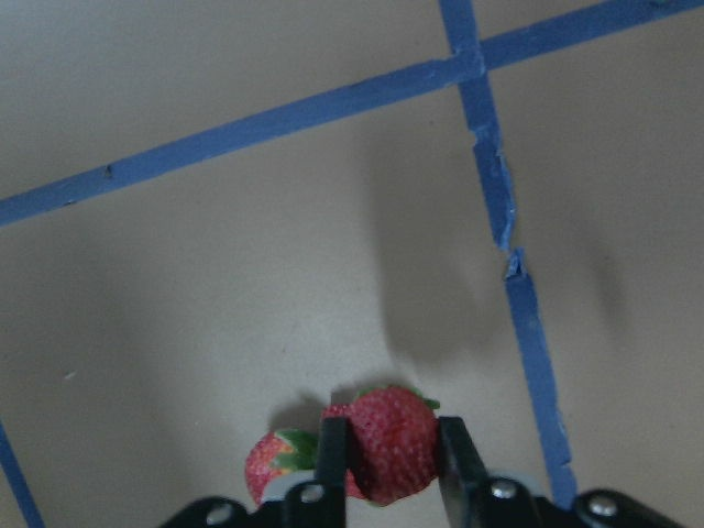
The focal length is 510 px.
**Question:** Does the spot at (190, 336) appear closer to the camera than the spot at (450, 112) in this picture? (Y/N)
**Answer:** N

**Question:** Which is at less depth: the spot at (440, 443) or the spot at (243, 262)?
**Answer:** The spot at (440, 443) is in front.

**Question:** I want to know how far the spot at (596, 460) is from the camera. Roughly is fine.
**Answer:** That's 18 cm.

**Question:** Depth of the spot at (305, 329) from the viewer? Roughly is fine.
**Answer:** Looks like 19 cm.

